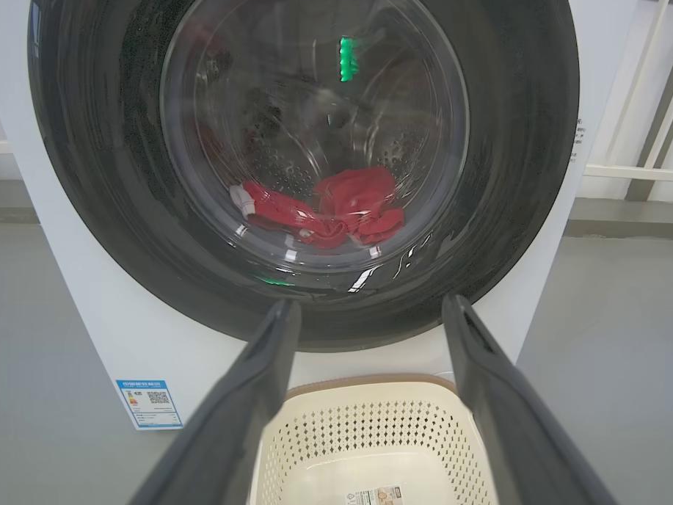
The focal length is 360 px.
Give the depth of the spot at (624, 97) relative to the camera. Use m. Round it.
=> Approx. 1.04m.
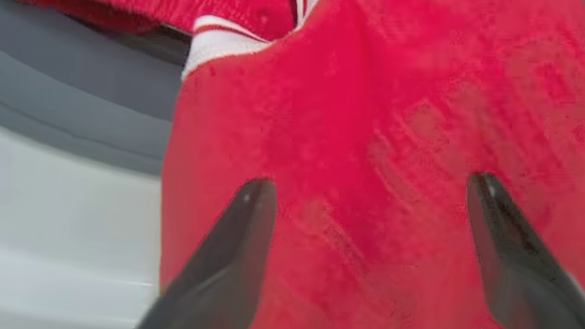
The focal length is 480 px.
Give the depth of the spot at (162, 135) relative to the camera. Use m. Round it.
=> Approx. 0.17m.
